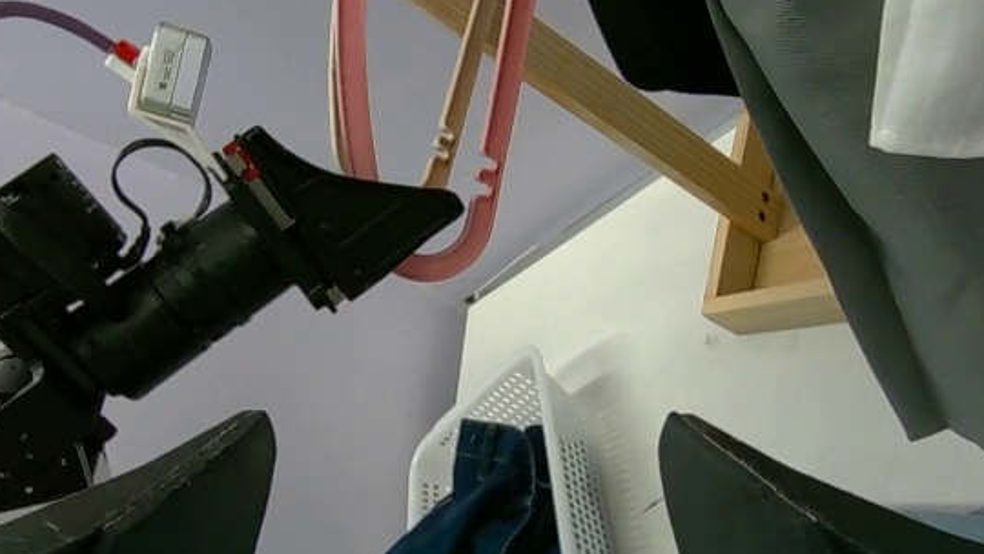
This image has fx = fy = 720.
Q: To push the white garment @ column 966, row 42 off the nearer of the photo's left and right edges, which side of it do I poke, right or left?
A: left
Q: Does the right half of the photo contain more or less of the white garment @ column 966, row 42 than the left half?
A: more
